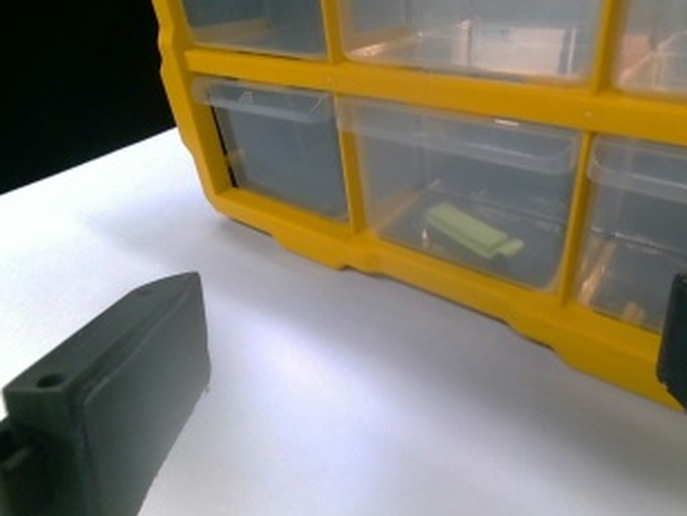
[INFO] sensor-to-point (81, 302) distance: 30.3 cm
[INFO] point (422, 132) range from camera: 20.8 cm
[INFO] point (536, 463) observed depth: 17.5 cm
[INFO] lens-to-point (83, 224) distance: 38.9 cm
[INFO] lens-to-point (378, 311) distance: 25.7 cm
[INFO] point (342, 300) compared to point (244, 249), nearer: point (342, 300)
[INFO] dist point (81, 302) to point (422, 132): 22.8 cm
